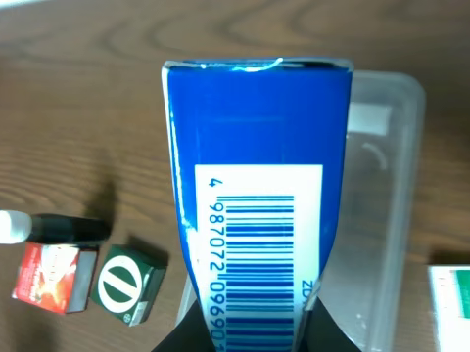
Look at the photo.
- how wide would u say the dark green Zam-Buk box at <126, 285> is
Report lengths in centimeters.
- Approximately 6.5 cm.
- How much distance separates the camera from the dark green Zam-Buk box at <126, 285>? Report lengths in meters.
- Approximately 0.325 m.
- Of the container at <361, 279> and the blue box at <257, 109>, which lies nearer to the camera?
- The blue box.
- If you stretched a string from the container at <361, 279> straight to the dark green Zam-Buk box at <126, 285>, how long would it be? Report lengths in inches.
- Approximately 9.1 in.
